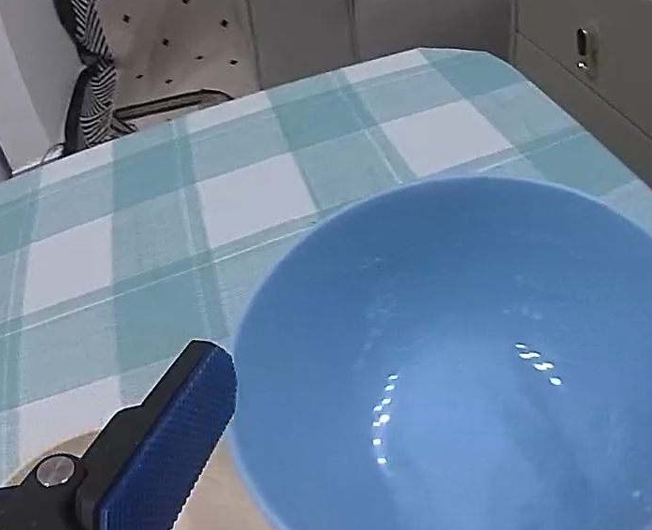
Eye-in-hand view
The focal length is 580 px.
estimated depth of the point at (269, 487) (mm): 172
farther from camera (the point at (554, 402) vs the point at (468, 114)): point at (468, 114)
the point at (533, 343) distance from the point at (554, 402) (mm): 28
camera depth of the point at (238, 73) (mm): 1515
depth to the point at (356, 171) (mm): 410
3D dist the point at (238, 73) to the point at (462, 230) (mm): 1406
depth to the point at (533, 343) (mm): 238
